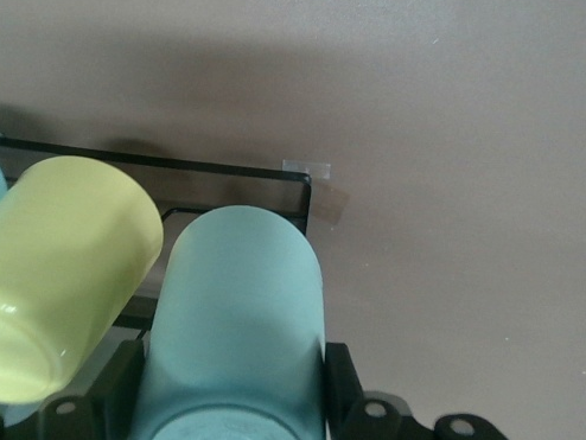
- real distance the spot at (248, 135) to the spot at (261, 14): 2.8 inches.
- farther-by the spot at (209, 182) vs the sage green cup at (230, 351): 6.6 inches.
- real distance the sage green cup at (230, 351) to the spot at (566, 160): 10.1 inches.
- the spot at (102, 426) observed depth: 4.6 inches.
- Euclidean distance the spot at (102, 426) to the spot at (362, 193): 8.4 inches.
- camera-to-spot at (248, 135) distance: 11.0 inches.
